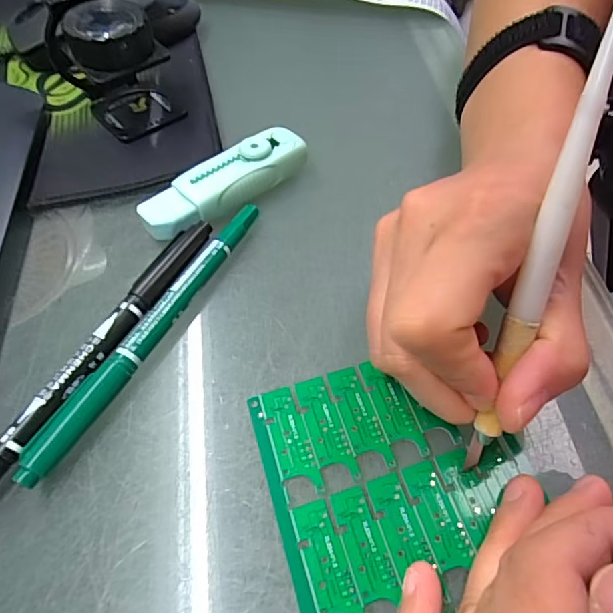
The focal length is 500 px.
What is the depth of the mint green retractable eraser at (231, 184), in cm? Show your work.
Edges: (147, 228), (302, 138)
Real size across the line of sight ≈ 8.7 cm
Size in pixels = sqrt((302 - 147)^2 + (228 - 138)^2) = 179 px
Depth = focal length * real size / size in pixels = 500 * 8.7 / 179 = 24.3 cm
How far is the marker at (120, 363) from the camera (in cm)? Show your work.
Edges: (258, 209), (15, 484)
Real size across the line of sight ≈ 14.7 cm
Size in pixels = sqrt((258 - 15)^2 + (484 - 209)^2) = 367 px
Depth = focal length * real size / size in pixels = 500 * 14.7 / 367 = 20.0 cm
